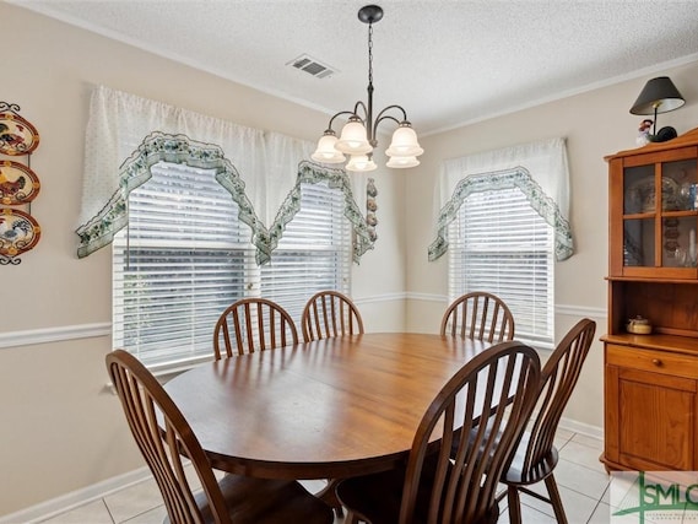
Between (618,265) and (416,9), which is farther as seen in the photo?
(618,265)

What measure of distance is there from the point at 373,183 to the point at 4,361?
2871 millimetres

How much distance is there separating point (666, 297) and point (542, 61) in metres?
1.67

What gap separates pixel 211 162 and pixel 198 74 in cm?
58

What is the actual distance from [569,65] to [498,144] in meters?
0.84

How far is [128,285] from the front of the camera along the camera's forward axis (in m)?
2.25

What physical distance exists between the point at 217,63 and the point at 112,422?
224 centimetres

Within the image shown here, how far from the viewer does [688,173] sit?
2236 mm

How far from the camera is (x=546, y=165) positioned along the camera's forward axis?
304 cm

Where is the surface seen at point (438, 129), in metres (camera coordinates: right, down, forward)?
(0.84, -1.25, 3.76)

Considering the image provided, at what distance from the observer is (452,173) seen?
3629 millimetres

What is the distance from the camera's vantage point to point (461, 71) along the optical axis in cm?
265

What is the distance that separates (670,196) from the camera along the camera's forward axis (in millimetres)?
2288

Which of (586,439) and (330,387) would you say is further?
(586,439)

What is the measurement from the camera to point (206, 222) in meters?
2.58

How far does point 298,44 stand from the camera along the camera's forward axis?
2300 millimetres

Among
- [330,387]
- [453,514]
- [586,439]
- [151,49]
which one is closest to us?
[453,514]

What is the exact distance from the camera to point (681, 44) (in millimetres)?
2333

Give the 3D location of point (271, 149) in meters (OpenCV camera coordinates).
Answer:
(-0.55, -0.81, 2.84)

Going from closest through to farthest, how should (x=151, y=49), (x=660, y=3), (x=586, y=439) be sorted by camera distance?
(x=660, y=3), (x=151, y=49), (x=586, y=439)

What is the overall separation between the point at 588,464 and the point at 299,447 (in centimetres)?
228

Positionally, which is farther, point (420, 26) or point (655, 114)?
point (655, 114)

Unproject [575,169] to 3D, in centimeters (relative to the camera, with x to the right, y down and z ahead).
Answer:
(165, -67, 293)
